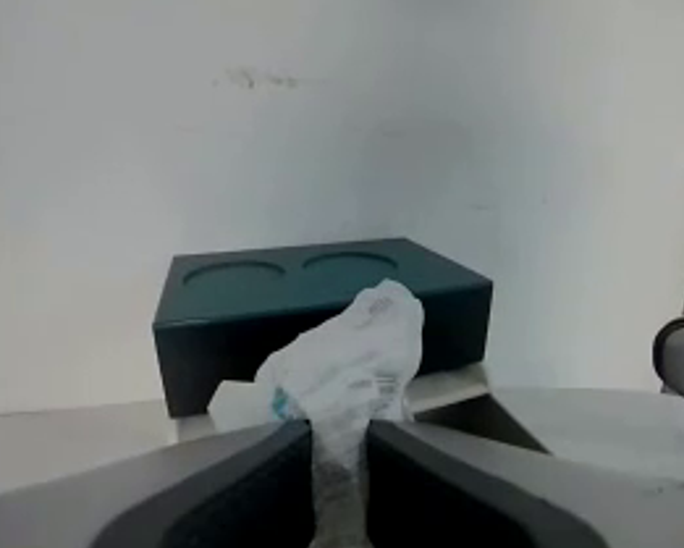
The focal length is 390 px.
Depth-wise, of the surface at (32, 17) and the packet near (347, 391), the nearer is the packet near (347, 391).
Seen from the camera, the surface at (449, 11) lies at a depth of 37.1 cm.
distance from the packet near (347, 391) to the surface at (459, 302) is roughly 18.5 cm
